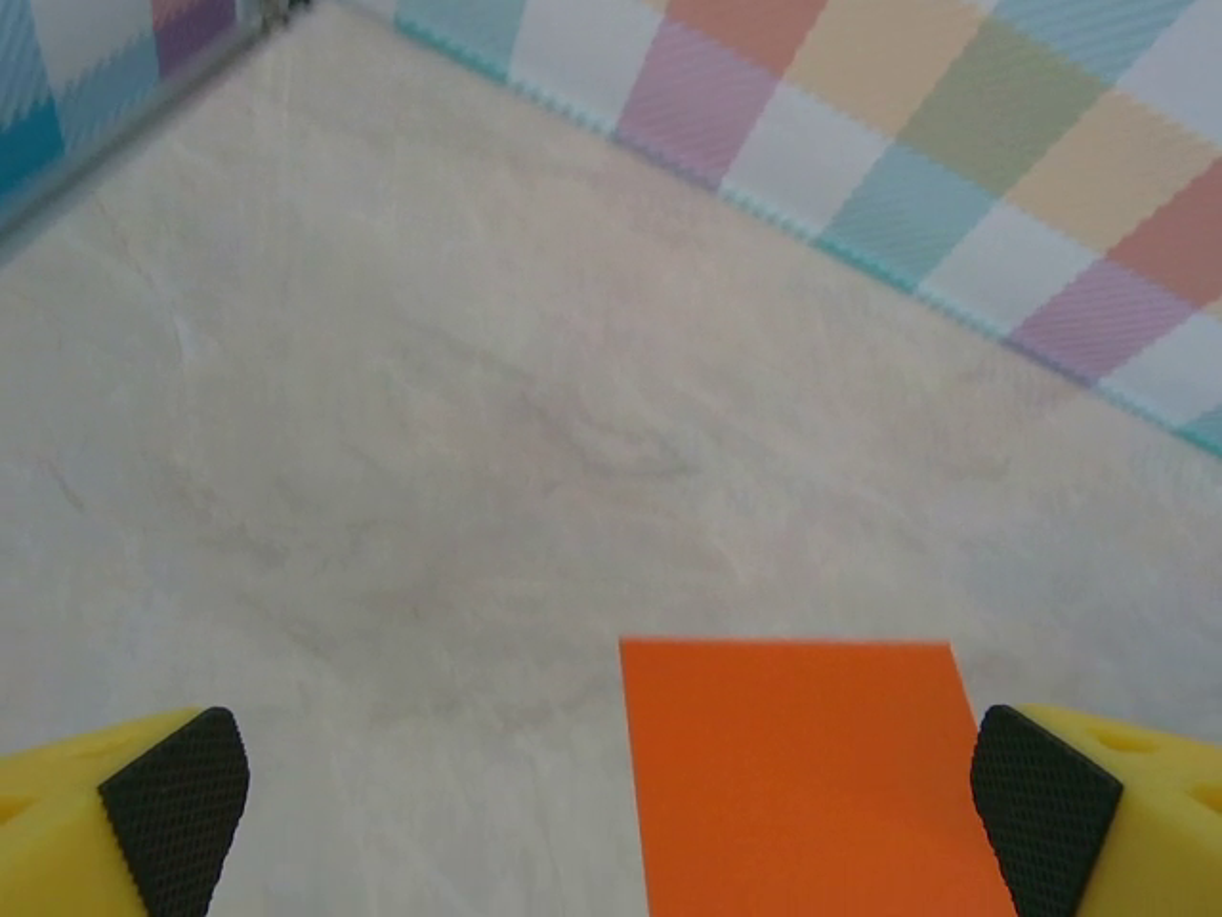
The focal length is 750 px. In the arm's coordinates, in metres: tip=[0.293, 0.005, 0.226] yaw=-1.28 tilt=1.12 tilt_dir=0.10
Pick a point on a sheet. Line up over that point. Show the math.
Sheet: at (812, 774)
Where the gripper would land: (375, 908)
Gap right in the picture ≈ 0.181 m
Gap up in the picture ≈ 0.056 m
Picture right, in the arm's axes = (cos(yaw), sin(yaw)) = (cos(-1.28), sin(-1.28)) = (0.287, -0.958)
Picture up, in the arm's axes = (-sin(yaw), cos(yaw)) = (0.958, 0.287)
Move = gap right × picture right + gap up × picture up = 0.181 × (0.287, -0.958) + 0.056 × (0.958, 0.287) = (0.106, -0.157) m
New position = tip + move = (0.293, 0.005) + (0.106, -0.157) = (0.399, -0.152) m
Length of the move = √(0.106² + (-0.157)²) = 0.189 m
Lined up already (within 0.02 m)? 0.189 ≥ 0.02, so no
